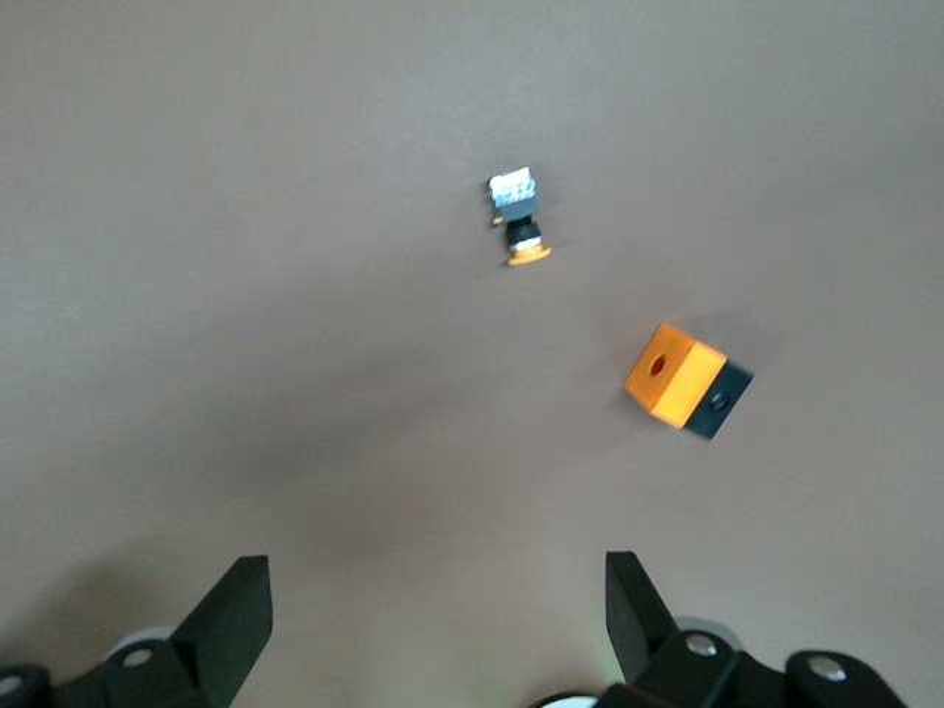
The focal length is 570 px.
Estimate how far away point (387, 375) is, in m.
0.54
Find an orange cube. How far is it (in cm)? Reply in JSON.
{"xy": [679, 378], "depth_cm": 48.7}
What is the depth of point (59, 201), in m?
0.47
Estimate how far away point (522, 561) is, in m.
0.61
